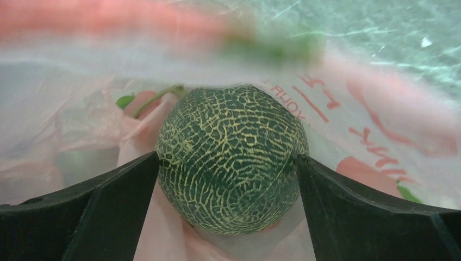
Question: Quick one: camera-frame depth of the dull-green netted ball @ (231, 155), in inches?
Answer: About 5.1 inches from the camera.

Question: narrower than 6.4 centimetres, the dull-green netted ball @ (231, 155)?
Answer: No

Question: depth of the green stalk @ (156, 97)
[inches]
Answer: Depth: 11.1 inches.

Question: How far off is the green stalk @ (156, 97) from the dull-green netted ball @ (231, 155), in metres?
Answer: Best guess: 0.185 metres.

